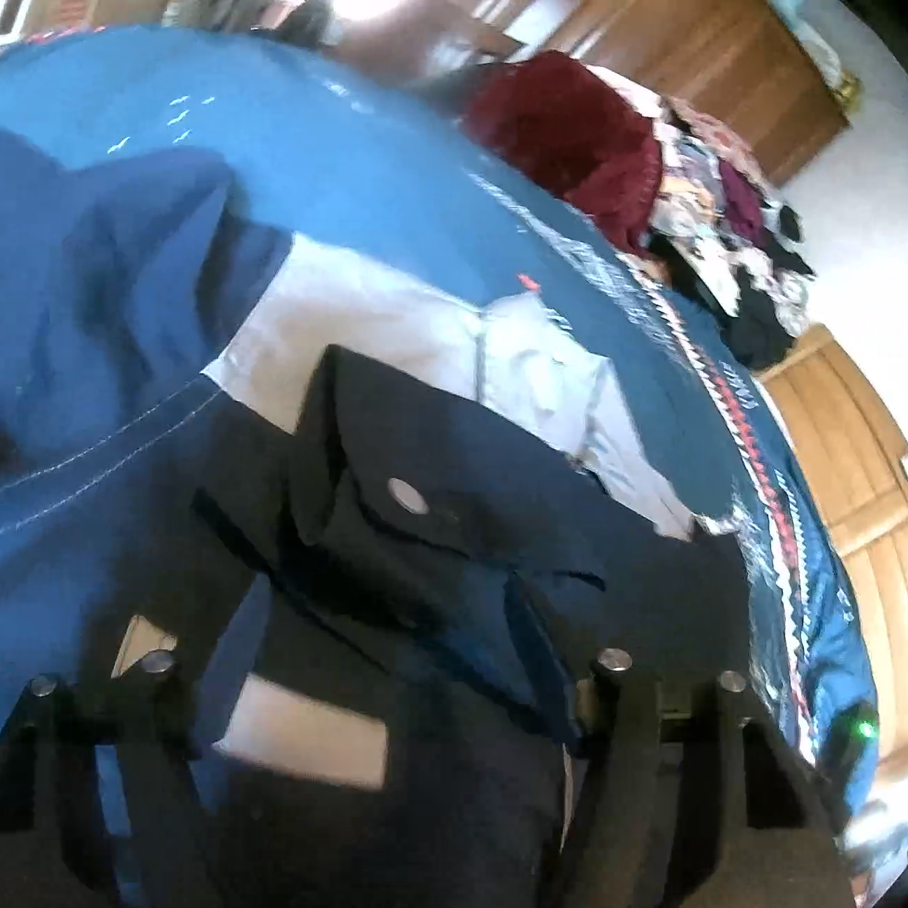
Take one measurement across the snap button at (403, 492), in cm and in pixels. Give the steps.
Physical size: about 1.9 cm
Endpoints: (389, 478), (425, 514)
Apparent size = sqrt((425 - 389)^2 + (514 - 478)^2) = 51 px
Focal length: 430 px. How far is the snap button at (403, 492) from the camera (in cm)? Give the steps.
Distance from the camera = focal length * physical size / apparent size = 430 * 1.9 / 51 = 16.0 cm
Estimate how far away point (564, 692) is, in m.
0.07
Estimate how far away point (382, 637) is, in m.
0.14
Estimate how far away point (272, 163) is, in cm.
23.4
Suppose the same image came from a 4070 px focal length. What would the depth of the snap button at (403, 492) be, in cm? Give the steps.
Distance from the camera = focal length * physical size / apparent size = 4070 * 1.9 / 51 = 151.6 cm
